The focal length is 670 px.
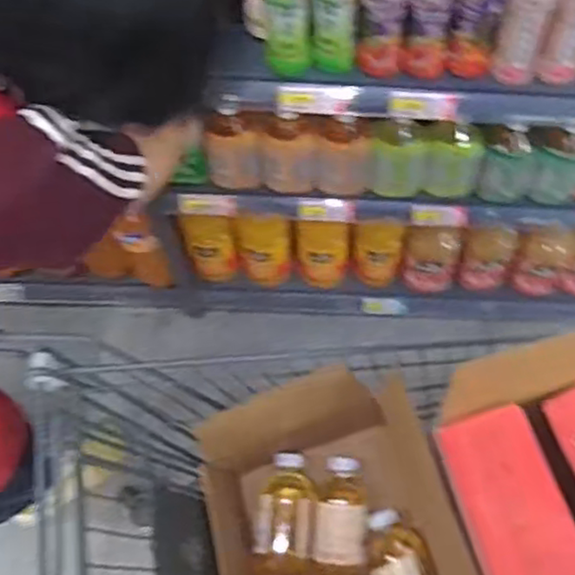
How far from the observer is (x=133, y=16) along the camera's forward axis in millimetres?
580

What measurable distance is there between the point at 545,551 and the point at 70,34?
2.107 ft

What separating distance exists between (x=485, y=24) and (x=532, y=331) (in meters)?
0.849

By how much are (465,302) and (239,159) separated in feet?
2.153

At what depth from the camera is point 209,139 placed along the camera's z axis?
113.9cm

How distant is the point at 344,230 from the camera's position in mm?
1449

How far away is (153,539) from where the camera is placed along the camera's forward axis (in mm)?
760

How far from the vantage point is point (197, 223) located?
1.419 meters

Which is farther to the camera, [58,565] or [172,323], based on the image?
[172,323]

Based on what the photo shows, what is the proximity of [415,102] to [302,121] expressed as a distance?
21.9cm

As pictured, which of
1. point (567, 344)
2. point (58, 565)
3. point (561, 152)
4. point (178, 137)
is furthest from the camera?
point (561, 152)

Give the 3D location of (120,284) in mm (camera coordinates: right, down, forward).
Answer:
(-369, -15, 1586)

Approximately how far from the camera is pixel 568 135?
40.40 inches

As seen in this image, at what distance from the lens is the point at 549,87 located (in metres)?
0.945

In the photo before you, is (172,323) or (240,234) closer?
(240,234)

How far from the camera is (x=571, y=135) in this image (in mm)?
1022

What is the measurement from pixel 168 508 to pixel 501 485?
360 mm

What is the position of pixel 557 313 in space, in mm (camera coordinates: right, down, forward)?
(623, 60, 1498)

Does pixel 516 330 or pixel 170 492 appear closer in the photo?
pixel 170 492

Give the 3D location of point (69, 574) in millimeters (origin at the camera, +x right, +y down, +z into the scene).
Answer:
(-174, 231, 618)

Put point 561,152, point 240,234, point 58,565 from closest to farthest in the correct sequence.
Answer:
point 58,565 < point 561,152 < point 240,234

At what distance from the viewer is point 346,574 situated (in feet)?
3.010

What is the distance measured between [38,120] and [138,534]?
42.3cm
